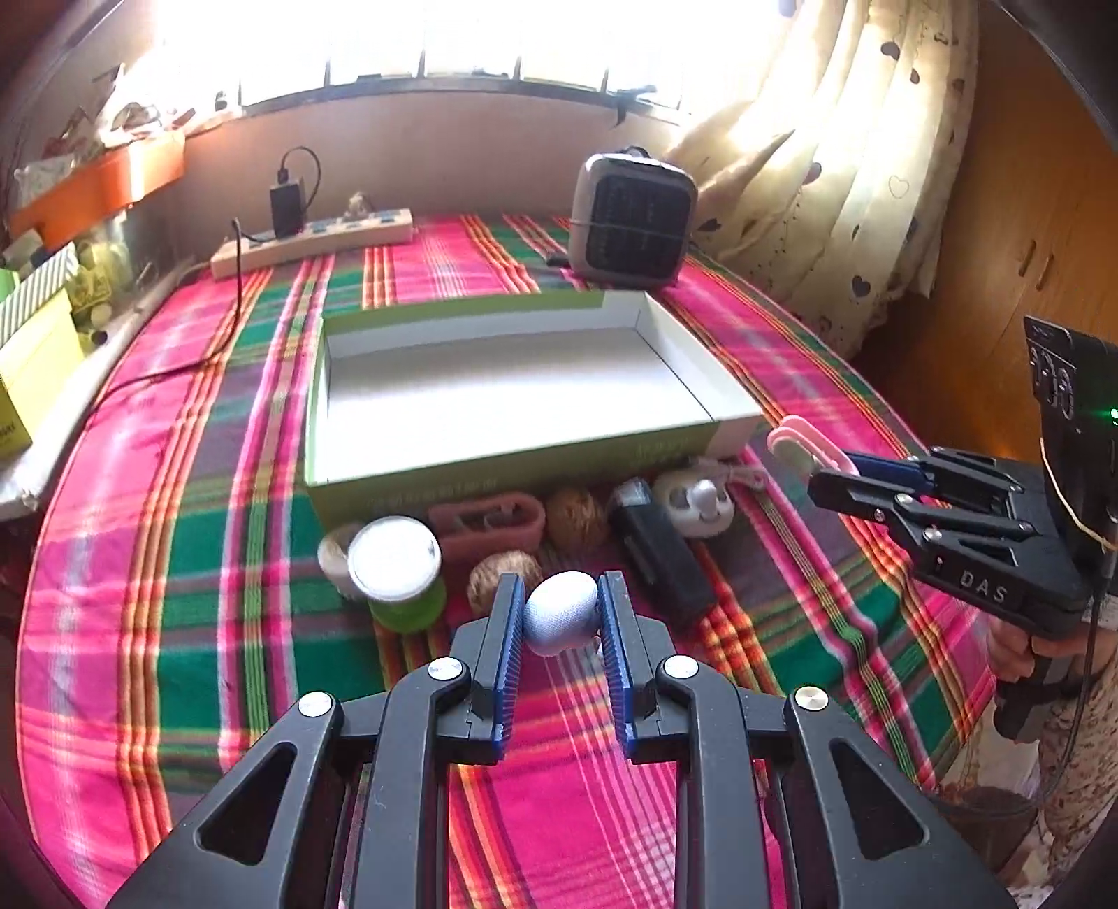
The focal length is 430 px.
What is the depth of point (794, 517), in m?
0.23
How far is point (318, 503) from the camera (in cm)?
15.7
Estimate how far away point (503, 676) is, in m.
0.07
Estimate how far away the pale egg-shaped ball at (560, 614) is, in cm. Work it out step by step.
Actual size ≈ 2.0 cm
Opposite edges: (557, 574), (564, 650)
Apparent size = √((564 − 557)² + (650 − 574)²) = 76 px
Depth = focal length × actual size / apparent size = 430 × 2.0 / 76 = 11.3 cm
